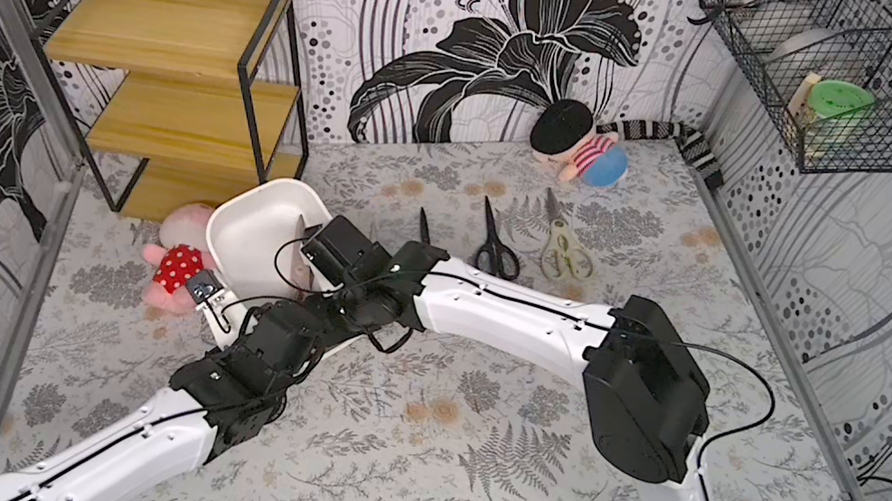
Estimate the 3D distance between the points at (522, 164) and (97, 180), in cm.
73.6
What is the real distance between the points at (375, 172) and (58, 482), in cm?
81.3
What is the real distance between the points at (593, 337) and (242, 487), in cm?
53.4
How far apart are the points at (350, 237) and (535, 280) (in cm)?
45.0
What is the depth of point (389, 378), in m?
0.94
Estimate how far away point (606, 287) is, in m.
1.04
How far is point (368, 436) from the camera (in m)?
0.89
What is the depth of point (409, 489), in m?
0.85
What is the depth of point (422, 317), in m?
0.64
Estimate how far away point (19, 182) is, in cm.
109.7
